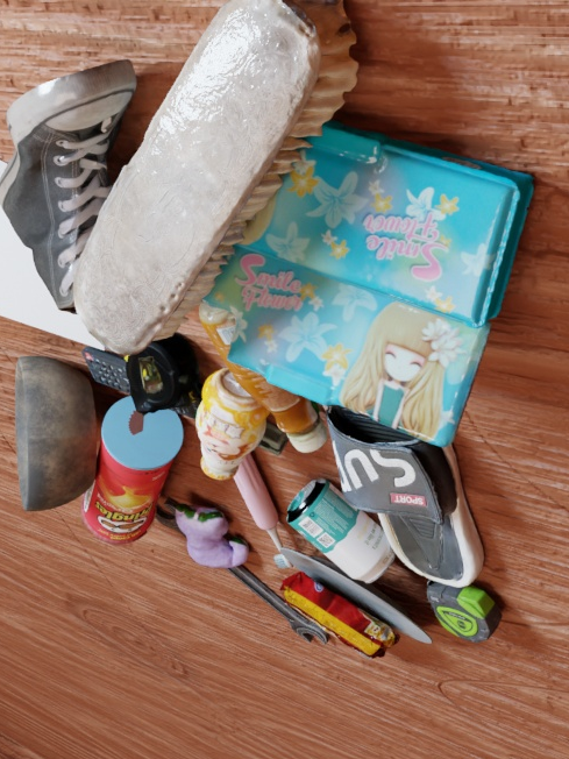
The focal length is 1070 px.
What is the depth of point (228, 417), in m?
0.916
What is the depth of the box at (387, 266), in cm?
69.0
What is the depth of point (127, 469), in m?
1.105
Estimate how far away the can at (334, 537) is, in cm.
100.5
